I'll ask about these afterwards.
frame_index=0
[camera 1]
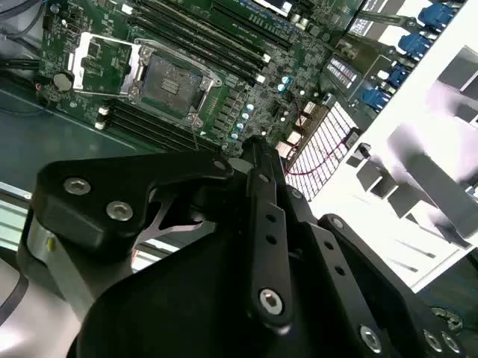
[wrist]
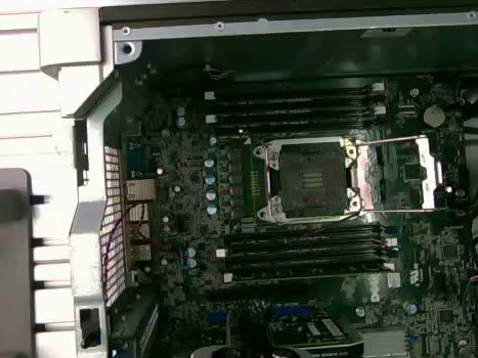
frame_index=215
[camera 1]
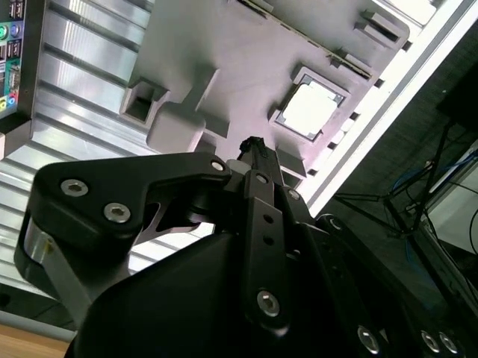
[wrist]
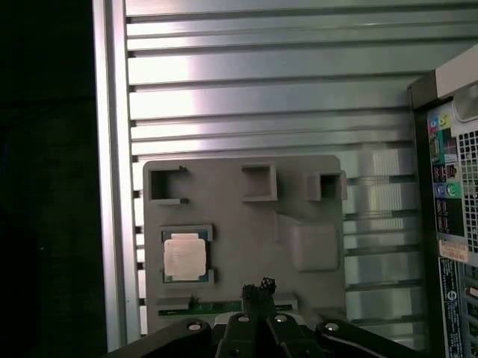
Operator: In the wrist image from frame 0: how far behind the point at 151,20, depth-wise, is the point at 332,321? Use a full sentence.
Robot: From the camera, the point at 332,321 is more distant than the point at 151,20 by 0.127 m.
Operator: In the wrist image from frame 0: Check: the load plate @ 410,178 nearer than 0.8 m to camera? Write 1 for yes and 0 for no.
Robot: 1
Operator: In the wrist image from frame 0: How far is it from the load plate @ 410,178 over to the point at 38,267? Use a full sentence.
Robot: Measured point to point, the load plate @ 410,178 and the point at 38,267 are 0.352 m apart.
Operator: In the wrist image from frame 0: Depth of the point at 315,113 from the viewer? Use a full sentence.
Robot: Measured from the camera, the point at 315,113 is 0.365 m away.
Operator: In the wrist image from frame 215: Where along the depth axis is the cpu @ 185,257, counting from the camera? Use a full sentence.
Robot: The cpu @ 185,257 is at a depth of 0.307 m.
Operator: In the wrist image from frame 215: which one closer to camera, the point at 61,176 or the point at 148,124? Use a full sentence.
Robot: Of the two, the point at 61,176 and the point at 148,124, the one nearest the camera is the point at 148,124.
